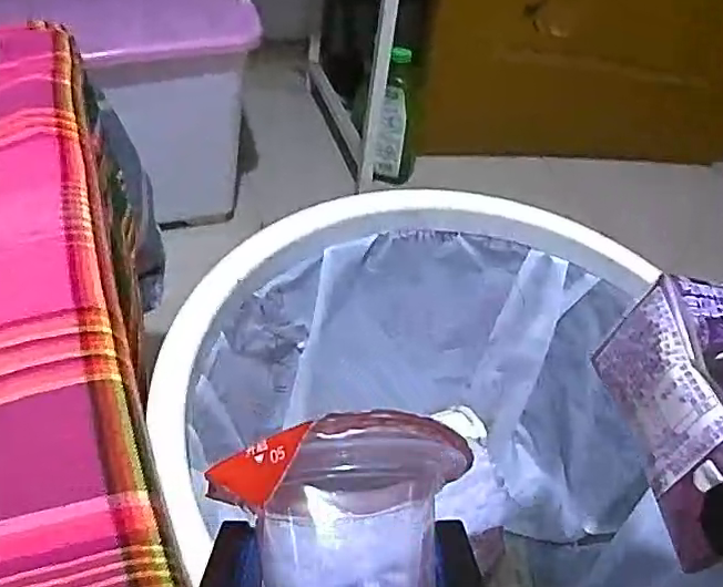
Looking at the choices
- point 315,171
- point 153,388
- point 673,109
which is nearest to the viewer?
point 153,388

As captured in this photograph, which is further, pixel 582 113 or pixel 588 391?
pixel 582 113

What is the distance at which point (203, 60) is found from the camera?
2.690ft

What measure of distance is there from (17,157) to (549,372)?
268mm

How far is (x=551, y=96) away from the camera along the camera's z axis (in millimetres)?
1220

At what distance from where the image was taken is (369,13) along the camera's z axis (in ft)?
3.607

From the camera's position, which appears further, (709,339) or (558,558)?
(558,558)

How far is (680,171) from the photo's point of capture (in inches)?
55.62

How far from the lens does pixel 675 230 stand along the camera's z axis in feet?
4.002

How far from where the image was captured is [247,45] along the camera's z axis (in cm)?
82.7

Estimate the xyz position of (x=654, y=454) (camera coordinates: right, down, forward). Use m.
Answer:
(0.072, 0.038, 0.151)

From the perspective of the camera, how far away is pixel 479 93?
1.173 meters

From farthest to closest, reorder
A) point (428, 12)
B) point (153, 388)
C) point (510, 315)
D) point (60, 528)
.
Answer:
point (428, 12) → point (510, 315) → point (153, 388) → point (60, 528)

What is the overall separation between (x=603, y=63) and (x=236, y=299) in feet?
3.828

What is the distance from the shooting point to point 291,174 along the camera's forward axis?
1.172 m

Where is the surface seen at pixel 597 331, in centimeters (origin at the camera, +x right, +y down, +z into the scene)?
(11.4, 1.7, 31.5)

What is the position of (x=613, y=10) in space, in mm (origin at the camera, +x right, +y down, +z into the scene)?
(462, -531, 1123)

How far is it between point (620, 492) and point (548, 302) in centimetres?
10.2

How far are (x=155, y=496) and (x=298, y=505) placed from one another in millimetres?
69

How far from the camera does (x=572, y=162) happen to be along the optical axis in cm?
133.4

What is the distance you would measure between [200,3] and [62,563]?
36.13 inches

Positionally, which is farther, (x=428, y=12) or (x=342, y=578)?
(x=428, y=12)

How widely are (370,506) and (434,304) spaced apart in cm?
22.0
